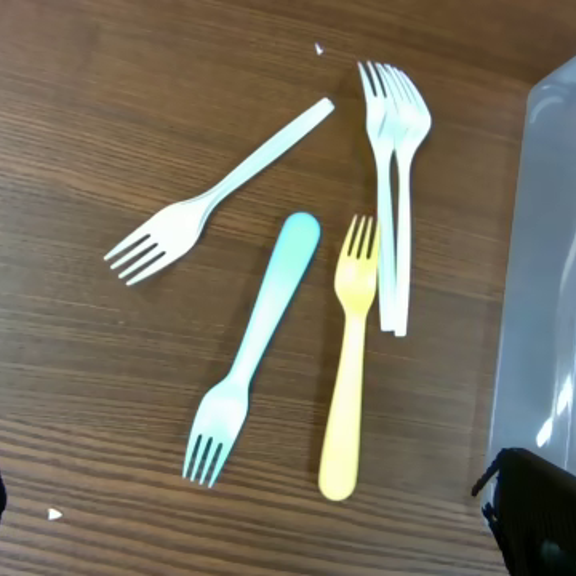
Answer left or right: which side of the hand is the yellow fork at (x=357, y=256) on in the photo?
Right
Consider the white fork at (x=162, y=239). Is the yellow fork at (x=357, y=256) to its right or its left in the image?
Right
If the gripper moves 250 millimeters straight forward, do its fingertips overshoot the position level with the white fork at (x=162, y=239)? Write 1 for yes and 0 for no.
1
